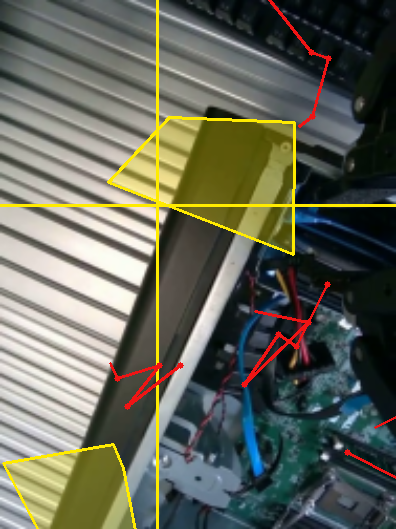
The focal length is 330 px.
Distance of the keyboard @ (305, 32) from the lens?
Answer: 25.2 centimetres
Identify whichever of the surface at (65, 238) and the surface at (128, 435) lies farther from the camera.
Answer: The surface at (65, 238)
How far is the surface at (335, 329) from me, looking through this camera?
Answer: 32.5 centimetres
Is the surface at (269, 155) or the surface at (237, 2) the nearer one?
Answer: The surface at (269, 155)
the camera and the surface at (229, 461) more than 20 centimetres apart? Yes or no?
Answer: Yes
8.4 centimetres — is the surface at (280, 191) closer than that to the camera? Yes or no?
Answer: No
